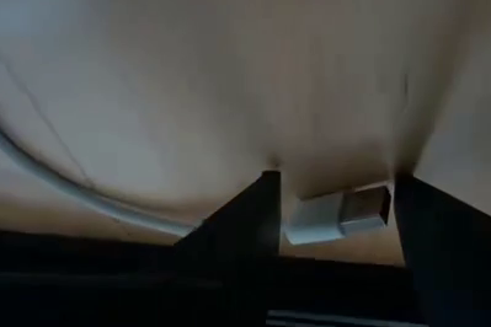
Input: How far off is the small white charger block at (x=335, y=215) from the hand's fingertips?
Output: 0.7 cm
